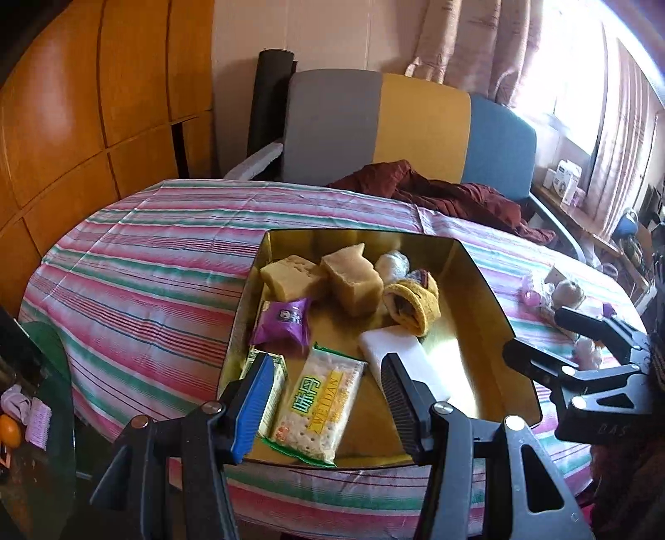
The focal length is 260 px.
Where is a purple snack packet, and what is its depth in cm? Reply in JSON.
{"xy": [280, 319], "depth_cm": 24.5}
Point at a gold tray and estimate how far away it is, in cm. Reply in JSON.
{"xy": [472, 330], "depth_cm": 28.2}
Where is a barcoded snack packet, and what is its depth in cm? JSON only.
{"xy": [308, 430], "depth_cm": 17.8}
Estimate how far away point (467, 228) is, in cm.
47.7
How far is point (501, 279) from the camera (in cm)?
36.7
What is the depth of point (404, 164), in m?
0.622
